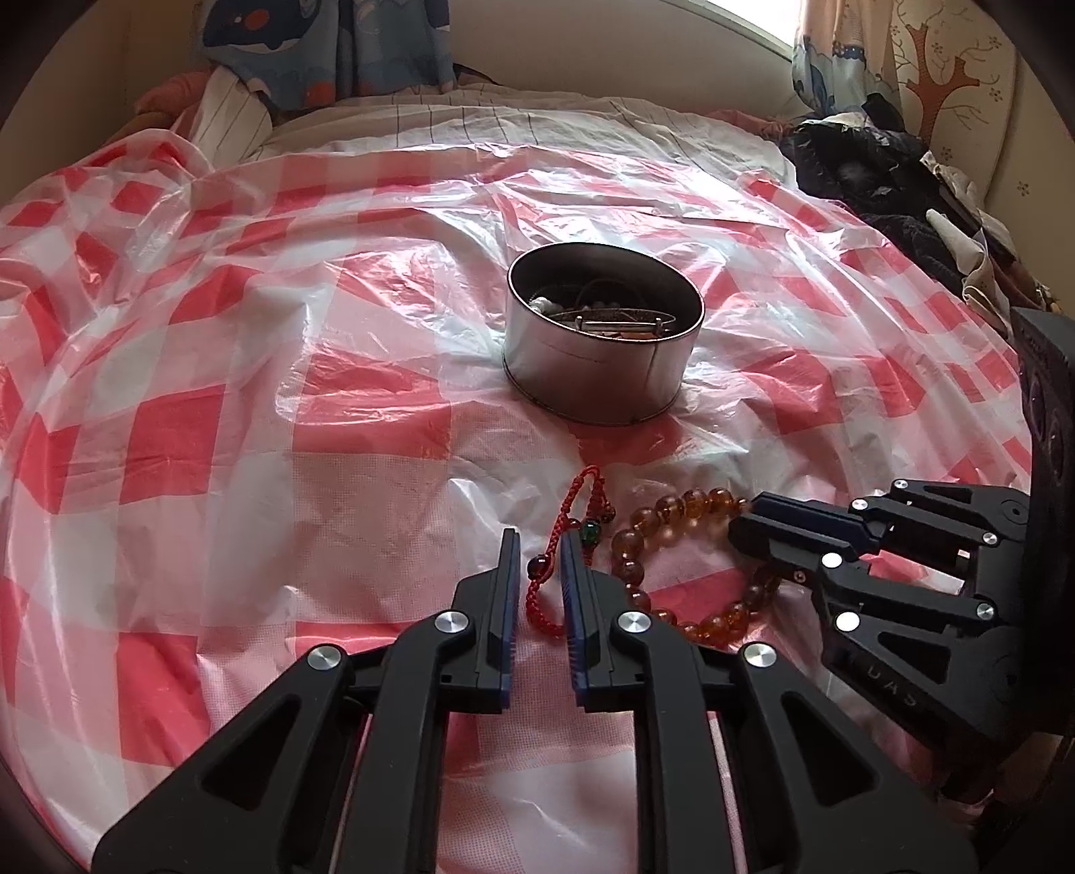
### What's the spatial distance between the metal tin at (595, 380) and the red-checked plastic sheet at (267, 432)? Roughly is fine. Write numbers in words.
One hundred thirty-one millimetres.

### Let me know whether the metal tin at (595, 380) exceeds 210 millimetres in width. (Y/N)
N.

### Camera-to-red-checked plastic sheet at (267, 432) range? Roughly is fine. Write numbers in words.
One hundred twenty-three millimetres.

### camera to the metal tin at (595, 380) distance pls
Roughly is fine. Write numbers in words.
One hundred seventy-three millimetres.

